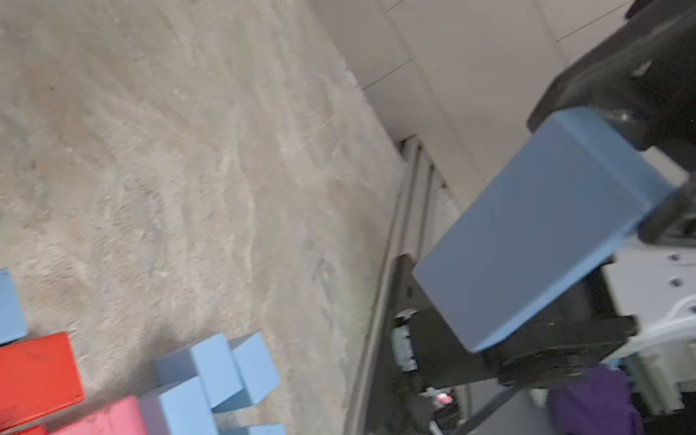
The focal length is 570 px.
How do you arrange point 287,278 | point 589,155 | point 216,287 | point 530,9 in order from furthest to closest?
1. point 530,9
2. point 287,278
3. point 216,287
4. point 589,155

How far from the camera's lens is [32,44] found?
27.2 centimetres

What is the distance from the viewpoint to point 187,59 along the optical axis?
1.286 ft

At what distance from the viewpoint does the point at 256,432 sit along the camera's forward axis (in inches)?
11.01

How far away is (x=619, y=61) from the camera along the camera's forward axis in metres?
0.179

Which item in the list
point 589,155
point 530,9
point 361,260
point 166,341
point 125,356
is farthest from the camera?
point 530,9

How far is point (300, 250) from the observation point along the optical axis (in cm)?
43.6

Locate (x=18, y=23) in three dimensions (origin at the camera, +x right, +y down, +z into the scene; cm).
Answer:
(-17.2, -9.7, 26.8)

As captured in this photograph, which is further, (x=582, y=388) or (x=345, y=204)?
(x=582, y=388)

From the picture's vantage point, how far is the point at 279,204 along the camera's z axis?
0.435 metres

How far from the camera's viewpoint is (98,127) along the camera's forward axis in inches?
11.62

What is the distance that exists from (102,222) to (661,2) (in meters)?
0.229

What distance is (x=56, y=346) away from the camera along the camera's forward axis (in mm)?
210

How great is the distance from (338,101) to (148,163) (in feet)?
1.027

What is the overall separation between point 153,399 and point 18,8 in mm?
205

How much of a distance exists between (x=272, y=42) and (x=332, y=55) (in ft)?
0.405

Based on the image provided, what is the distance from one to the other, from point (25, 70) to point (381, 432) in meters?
0.329

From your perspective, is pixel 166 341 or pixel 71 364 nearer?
pixel 71 364

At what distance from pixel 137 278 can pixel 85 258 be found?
0.112 ft

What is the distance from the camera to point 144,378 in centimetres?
26.5

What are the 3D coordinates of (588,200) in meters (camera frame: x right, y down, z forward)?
(0.055, -0.003, 0.164)

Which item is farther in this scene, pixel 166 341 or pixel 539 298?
pixel 166 341

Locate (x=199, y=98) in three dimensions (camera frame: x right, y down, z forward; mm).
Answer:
(-105, -78, 391)
